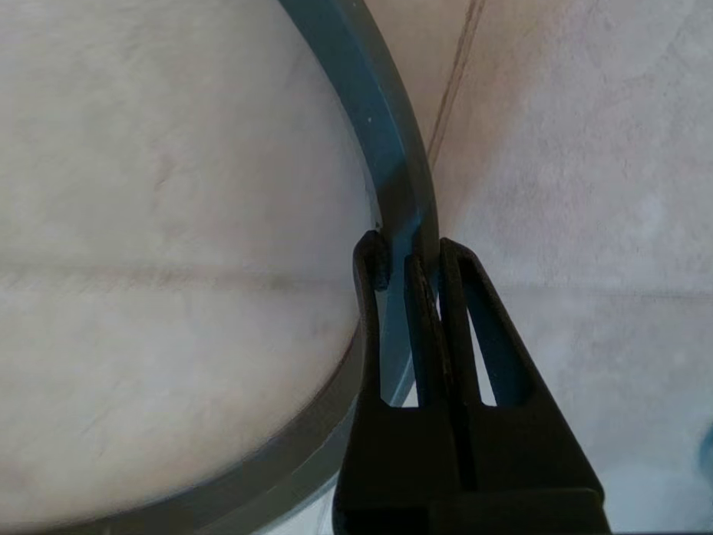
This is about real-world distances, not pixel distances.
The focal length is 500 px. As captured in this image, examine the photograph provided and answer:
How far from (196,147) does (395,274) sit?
0.058 metres

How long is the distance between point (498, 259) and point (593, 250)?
0.033 m

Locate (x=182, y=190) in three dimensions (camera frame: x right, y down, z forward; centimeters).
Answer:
(-4.1, -1.8, 12.0)

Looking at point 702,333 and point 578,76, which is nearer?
point 578,76

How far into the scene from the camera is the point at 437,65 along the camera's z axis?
4.52 inches

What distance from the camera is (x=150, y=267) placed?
0.428 ft

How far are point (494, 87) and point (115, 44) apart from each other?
8.4 cm

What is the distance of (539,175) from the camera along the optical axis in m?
0.133

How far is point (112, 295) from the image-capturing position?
0.439 ft

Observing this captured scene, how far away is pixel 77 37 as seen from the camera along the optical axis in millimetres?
100

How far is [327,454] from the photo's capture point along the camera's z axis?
6.93 inches

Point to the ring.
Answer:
(374, 110)

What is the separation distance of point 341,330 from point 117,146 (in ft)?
0.275

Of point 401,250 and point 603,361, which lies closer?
point 401,250

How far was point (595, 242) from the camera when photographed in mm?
152

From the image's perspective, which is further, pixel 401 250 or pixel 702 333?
pixel 702 333

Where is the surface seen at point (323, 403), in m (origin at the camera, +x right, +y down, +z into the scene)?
(-0.011, 0.047, 0.172)

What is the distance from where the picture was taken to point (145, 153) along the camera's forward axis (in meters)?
0.113
